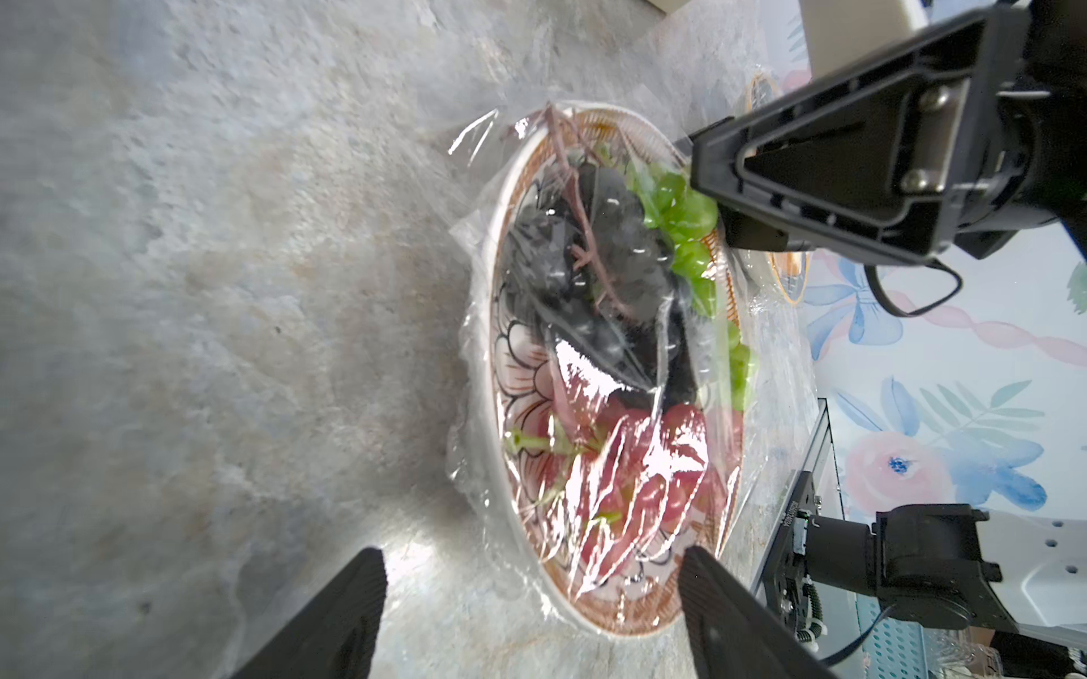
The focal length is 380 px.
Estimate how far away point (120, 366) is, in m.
0.08
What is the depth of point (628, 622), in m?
0.12
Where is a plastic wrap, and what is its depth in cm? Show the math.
Position in the image: (602, 463)
Edges: (606, 105), (610, 633)
Apparent span = √((610 − 606)² + (633 − 105)²) = 528 px
True span ≈ 16.9 cm
Distance = focal length × true span / apparent span = 380 × 16.9 / 528 = 12.2 cm
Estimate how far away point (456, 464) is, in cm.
13.0
